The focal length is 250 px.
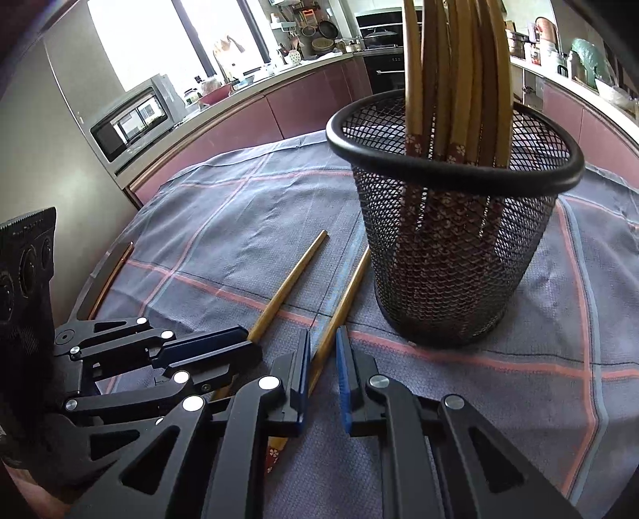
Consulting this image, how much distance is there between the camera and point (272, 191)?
0.239m

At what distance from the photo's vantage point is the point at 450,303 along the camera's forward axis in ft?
0.282

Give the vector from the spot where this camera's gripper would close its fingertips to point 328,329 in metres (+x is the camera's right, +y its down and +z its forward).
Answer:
(0.003, -0.007, 0.004)

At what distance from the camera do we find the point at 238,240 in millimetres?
210

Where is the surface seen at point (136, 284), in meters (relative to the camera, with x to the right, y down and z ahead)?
(-0.214, 0.009, 0.227)

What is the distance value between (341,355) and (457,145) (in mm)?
99

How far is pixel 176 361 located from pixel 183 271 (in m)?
0.122

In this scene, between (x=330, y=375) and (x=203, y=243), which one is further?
(x=203, y=243)

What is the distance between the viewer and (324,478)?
3.39 inches

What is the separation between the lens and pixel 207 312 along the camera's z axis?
17.0cm

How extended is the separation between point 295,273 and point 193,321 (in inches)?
3.47

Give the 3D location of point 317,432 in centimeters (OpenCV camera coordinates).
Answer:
(-0.2, 7.6, 10.2)

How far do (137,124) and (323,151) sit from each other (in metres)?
0.827

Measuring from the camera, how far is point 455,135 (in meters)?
0.076

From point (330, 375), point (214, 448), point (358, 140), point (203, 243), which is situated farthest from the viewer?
point (203, 243)

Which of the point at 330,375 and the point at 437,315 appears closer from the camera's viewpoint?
the point at 437,315

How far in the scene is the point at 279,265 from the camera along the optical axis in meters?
0.177

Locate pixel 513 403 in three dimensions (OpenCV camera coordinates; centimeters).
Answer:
(8.9, 5.9, 7.5)

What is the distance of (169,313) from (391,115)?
0.211 metres

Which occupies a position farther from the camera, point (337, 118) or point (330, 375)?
point (330, 375)

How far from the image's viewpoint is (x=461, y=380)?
0.095 meters

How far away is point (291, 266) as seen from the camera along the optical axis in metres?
0.173

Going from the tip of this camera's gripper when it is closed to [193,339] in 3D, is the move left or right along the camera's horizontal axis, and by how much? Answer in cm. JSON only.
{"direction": "left", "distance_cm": 7.2}

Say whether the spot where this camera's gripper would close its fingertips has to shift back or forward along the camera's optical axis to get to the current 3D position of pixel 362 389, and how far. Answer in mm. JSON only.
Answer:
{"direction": "back", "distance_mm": 51}

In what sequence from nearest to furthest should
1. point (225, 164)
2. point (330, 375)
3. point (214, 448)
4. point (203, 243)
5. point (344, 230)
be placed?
point (214, 448) < point (330, 375) < point (344, 230) < point (203, 243) < point (225, 164)

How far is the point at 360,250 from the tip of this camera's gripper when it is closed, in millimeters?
68
